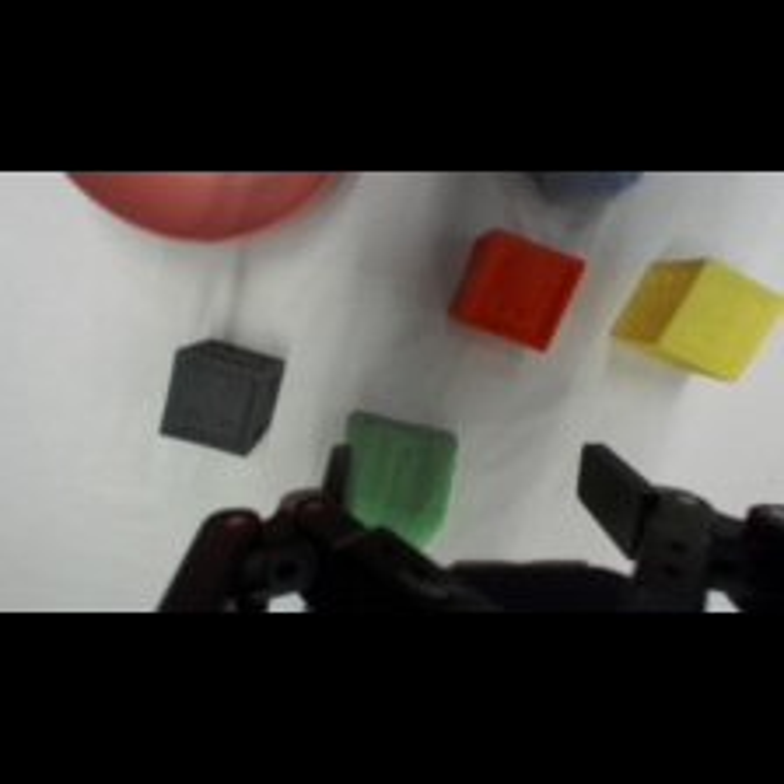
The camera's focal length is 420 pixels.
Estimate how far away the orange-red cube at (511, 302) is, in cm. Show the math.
Physical size ≈ 5.2 cm
Opposite edges: (499, 334), (534, 246)
Apparent size = sqrt((534 - 499)^2 + (334 - 246)^2) = 95 px
Distance = focal length * physical size / apparent size = 420 * 5.2 / 95 = 23.0 cm
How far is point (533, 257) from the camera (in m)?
0.239
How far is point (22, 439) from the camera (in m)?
0.310
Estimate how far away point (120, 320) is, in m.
0.292
